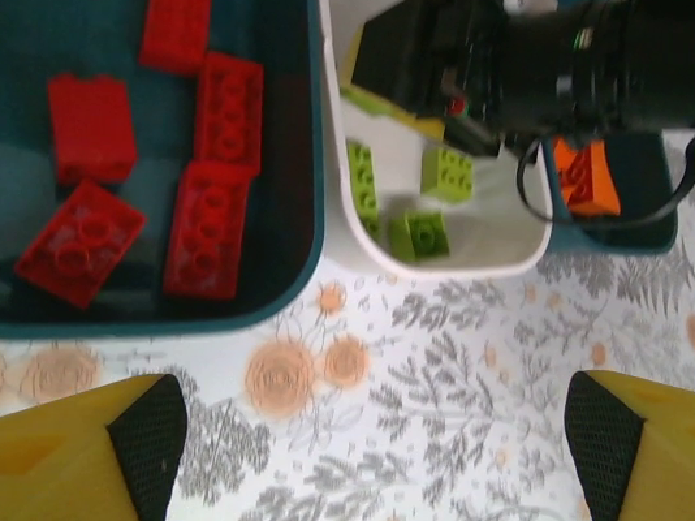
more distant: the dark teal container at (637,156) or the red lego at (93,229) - The dark teal container.
